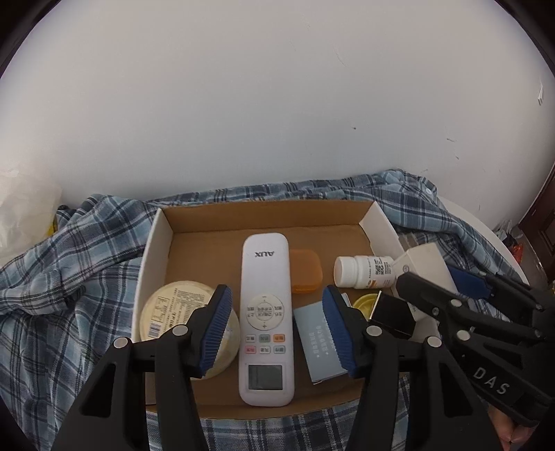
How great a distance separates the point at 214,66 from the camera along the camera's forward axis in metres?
0.161

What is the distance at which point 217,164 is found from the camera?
0.840ft

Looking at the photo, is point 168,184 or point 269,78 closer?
point 269,78

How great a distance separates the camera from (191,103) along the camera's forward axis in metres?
0.187

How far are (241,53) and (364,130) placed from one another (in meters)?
0.195

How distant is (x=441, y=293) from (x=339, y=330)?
6.5 cm

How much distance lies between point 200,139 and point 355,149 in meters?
0.215

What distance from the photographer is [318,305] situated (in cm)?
16.2

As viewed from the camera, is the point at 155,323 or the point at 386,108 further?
the point at 386,108

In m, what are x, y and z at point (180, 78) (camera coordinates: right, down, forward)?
(-0.100, -0.161, 0.160)

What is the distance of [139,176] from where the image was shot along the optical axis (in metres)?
0.232

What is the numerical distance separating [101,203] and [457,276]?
14.65 inches

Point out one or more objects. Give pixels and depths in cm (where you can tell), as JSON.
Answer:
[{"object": "clear plastic bag", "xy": [24, 208]}, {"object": "white pill bottle", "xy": [364, 271], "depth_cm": 18.0}, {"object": "plaid shirt", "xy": [69, 278]}, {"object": "grey-blue card box", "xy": [317, 343], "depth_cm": 14.3}, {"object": "white plug adapter", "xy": [425, 264], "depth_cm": 12.2}, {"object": "shallow cardboard box", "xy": [156, 243], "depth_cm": 17.5}]

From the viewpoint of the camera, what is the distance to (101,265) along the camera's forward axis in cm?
16.5

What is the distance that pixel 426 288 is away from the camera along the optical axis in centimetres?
10.0

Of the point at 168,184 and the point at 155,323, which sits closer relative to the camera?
the point at 155,323

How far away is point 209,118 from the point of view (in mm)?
207

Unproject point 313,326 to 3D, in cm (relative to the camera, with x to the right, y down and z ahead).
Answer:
(2.8, 7.2, 15.2)
